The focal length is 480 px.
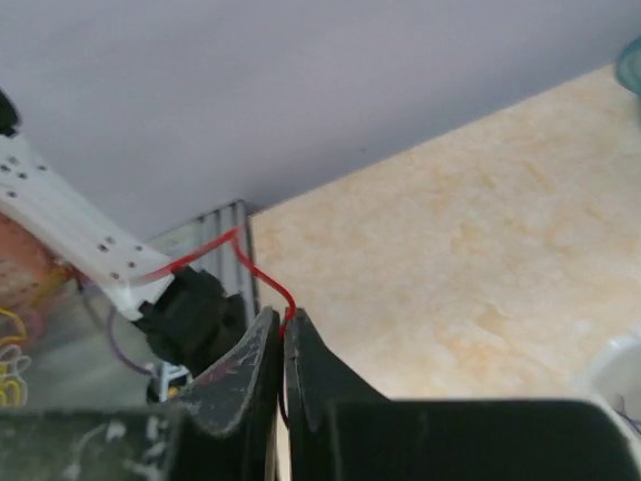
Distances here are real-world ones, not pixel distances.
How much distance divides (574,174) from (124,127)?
59.3cm

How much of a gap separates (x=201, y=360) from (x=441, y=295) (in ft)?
0.871

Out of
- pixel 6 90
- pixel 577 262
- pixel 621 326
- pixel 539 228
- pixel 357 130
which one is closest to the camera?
pixel 621 326

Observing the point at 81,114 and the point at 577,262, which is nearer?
the point at 577,262

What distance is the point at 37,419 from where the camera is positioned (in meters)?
0.032

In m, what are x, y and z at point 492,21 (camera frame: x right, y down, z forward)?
(0.237, -0.303, 0.679)

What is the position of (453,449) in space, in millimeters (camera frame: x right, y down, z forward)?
(9, 14, 32)

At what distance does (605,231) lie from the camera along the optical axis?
51.1 cm

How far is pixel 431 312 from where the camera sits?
1.698ft

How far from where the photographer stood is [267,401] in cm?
8.3

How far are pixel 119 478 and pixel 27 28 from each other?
0.697m

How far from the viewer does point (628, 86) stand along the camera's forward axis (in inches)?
21.03

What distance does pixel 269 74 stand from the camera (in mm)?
665

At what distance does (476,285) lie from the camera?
0.521 meters

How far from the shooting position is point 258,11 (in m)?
0.613

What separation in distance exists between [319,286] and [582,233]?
29.6 centimetres

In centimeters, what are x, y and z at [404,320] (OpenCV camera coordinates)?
(9.0, 8.6, 52.2)

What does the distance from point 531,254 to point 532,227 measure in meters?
0.039

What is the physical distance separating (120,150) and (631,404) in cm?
67.5

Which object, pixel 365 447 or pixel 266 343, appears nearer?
pixel 365 447

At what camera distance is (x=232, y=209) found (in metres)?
0.781

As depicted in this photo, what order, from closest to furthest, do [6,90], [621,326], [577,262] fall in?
1. [621,326]
2. [577,262]
3. [6,90]

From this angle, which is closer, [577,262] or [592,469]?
[592,469]
